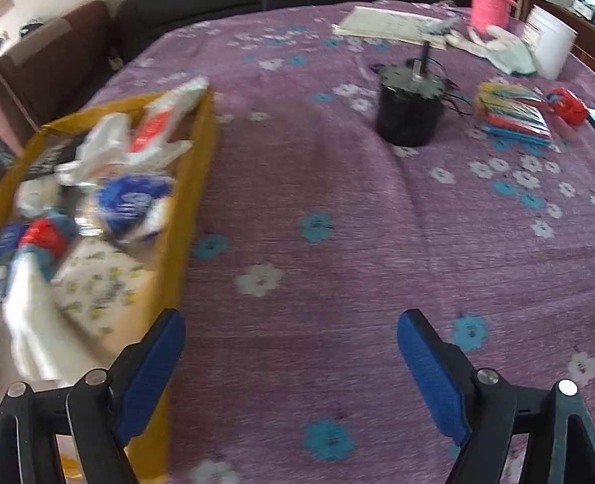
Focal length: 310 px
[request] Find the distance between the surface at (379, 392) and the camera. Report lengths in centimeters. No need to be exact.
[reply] The camera is 14 centimeters from the surface at (379, 392).
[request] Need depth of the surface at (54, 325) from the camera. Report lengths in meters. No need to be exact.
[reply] Estimated at 0.14 meters.
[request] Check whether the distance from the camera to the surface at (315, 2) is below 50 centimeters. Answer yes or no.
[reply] no
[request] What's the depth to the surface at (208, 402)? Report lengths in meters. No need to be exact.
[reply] It's 0.14 meters away.
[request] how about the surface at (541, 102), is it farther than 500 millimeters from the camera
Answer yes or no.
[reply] no
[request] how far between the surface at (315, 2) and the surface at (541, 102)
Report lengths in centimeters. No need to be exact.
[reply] Estimated: 130 centimeters.
